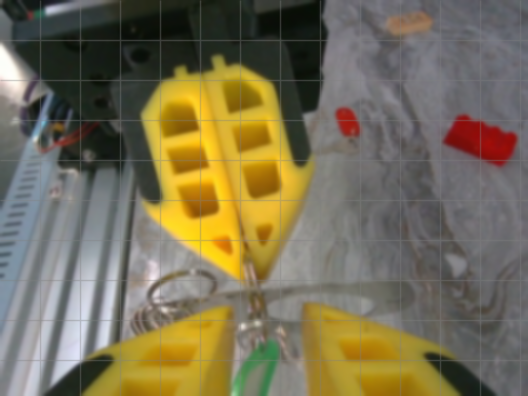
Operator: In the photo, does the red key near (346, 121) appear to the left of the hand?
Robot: no
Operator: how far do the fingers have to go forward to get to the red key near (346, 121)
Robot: 31.4 cm
